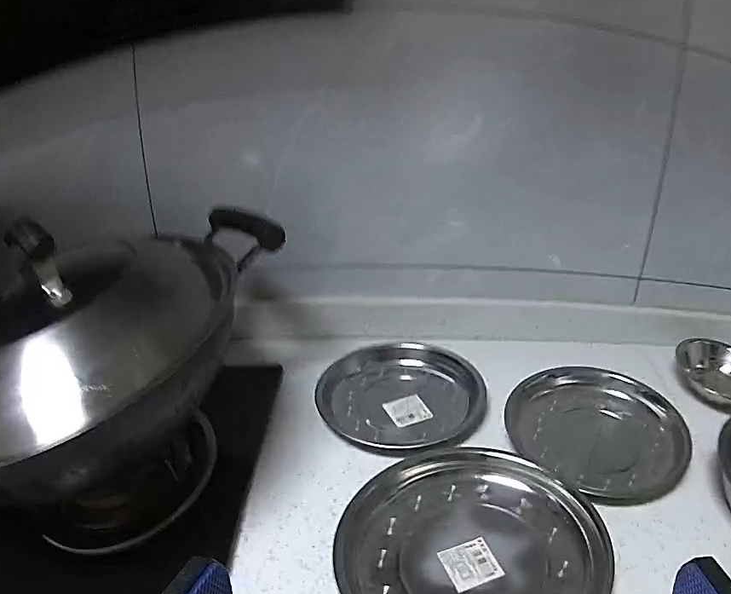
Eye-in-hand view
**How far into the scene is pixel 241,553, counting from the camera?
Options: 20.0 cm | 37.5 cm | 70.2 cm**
37.5 cm

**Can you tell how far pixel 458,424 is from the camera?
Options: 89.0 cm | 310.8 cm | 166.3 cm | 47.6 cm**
47.6 cm

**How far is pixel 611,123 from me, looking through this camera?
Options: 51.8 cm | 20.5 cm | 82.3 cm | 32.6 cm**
51.8 cm

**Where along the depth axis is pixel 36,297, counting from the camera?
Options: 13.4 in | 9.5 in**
13.4 in

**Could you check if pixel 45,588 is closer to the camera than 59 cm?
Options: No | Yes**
Yes

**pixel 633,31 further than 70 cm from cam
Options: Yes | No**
No

